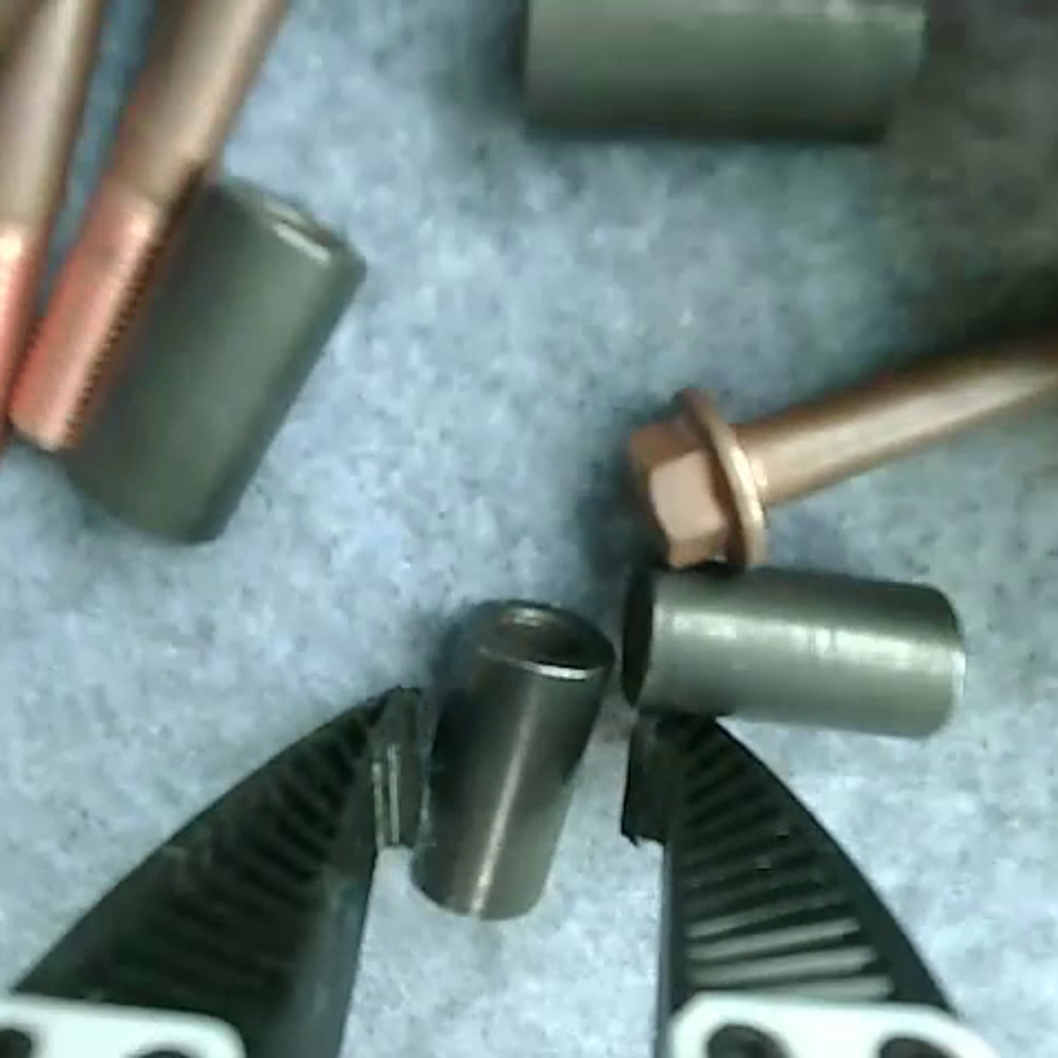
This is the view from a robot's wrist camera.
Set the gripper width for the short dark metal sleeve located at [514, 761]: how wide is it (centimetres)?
Looks like 1.7 cm.
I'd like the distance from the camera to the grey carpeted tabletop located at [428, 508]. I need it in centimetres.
Somewhere near 11.6 cm.
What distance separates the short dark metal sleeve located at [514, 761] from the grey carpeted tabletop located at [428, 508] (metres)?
Roughly 0.031 m.
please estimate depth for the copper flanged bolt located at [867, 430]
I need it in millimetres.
Approximately 103 mm.
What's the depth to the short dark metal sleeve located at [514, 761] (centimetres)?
Roughly 10.9 cm.
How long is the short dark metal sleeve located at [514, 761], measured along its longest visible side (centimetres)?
That's around 3.7 cm.
